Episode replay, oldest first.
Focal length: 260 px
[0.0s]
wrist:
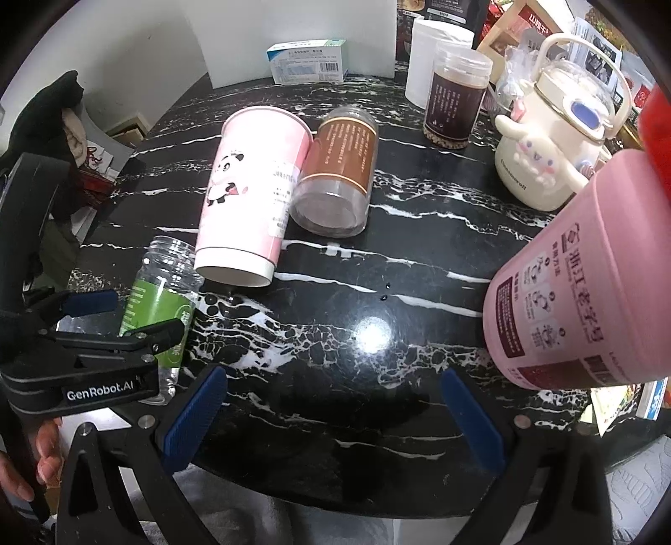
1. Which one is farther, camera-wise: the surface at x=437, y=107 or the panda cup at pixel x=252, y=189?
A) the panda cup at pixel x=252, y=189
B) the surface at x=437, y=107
B) the surface at x=437, y=107
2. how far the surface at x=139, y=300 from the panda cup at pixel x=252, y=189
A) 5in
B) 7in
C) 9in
A) 5in
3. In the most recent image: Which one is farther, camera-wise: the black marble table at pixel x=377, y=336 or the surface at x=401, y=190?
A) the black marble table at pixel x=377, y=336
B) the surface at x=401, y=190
B) the surface at x=401, y=190
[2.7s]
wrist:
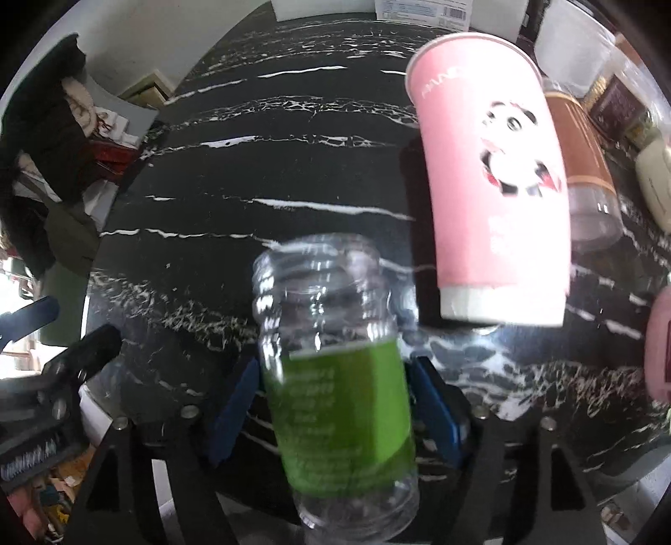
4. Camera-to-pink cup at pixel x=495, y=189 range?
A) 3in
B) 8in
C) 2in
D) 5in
A) 3in
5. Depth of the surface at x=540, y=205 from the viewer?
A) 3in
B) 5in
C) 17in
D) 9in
A) 3in
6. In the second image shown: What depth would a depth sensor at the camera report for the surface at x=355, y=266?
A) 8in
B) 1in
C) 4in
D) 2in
C) 4in
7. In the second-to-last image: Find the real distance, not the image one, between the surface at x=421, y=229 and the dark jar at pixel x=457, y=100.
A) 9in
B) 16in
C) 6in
C) 6in
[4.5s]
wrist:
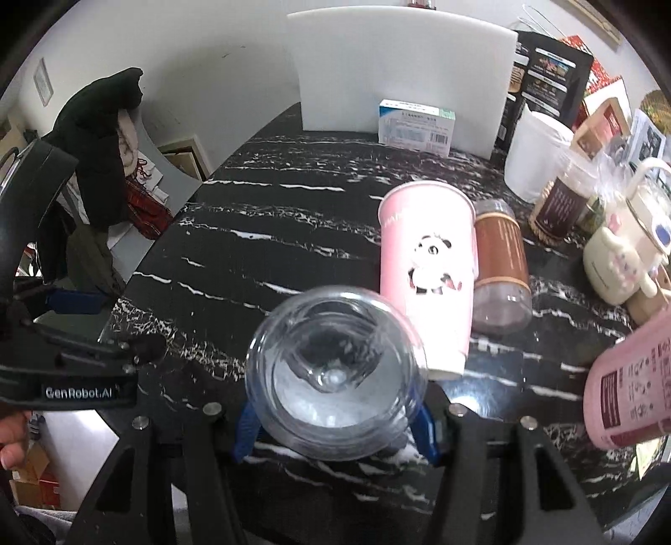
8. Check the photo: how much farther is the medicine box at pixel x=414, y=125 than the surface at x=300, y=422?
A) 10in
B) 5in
A) 10in
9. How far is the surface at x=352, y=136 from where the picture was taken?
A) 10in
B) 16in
B) 16in
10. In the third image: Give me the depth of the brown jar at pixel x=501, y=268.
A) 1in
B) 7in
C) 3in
B) 7in
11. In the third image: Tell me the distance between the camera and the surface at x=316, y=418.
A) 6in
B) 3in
B) 3in
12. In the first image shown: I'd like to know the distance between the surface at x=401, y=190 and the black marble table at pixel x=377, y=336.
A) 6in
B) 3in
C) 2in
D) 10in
A) 6in
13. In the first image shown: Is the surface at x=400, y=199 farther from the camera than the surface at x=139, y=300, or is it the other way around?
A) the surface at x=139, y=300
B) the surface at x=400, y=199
B) the surface at x=400, y=199
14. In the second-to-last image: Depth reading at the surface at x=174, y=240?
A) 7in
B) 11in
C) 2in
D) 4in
A) 7in
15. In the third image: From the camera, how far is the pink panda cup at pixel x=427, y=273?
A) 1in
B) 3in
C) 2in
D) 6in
D) 6in
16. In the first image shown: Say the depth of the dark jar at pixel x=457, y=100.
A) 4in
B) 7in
B) 7in
